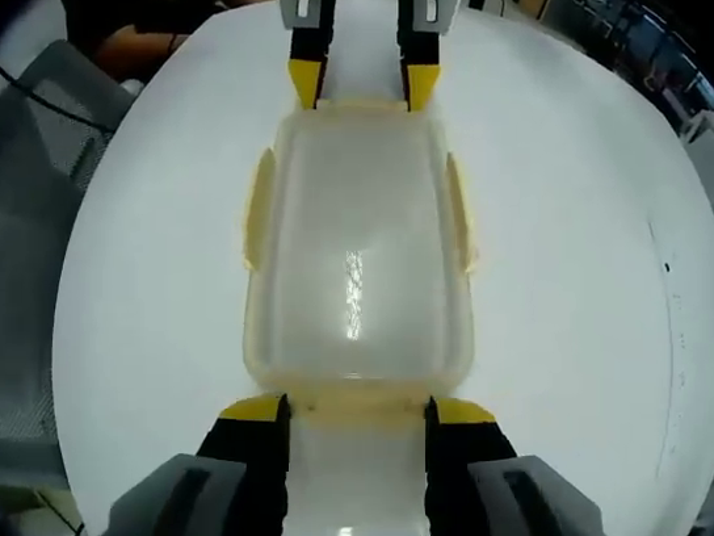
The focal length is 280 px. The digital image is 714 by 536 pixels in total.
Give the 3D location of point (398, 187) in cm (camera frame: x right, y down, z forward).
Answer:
(2.4, -4.6, 15.3)

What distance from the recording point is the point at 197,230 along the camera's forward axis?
0.483ft

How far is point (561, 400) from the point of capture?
0.119m

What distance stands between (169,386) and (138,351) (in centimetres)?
3.2

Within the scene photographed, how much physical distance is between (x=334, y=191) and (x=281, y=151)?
47mm

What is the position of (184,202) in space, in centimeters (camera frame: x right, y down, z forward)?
(-11.3, -4.4, 15.3)

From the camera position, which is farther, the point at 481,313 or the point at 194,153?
the point at 194,153

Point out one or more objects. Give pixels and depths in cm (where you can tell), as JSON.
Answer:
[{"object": "grey chair", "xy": [0, 220]}, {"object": "round white table", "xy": [578, 284], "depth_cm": 14.2}, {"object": "clear plastic container", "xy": [355, 258]}, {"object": "dark shirt", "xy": [145, 9]}]

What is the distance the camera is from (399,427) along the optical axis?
0.380 feet

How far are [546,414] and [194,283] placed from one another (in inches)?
8.53

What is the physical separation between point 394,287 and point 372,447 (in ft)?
0.263

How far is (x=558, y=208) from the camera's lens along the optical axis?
15.9 centimetres

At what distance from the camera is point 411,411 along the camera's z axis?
117 mm

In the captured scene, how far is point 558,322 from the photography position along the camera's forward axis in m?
0.134

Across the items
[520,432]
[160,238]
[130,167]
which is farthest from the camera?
[130,167]

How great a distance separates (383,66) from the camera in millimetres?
202

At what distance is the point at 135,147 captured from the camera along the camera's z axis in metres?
0.174

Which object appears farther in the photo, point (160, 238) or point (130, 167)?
point (130, 167)
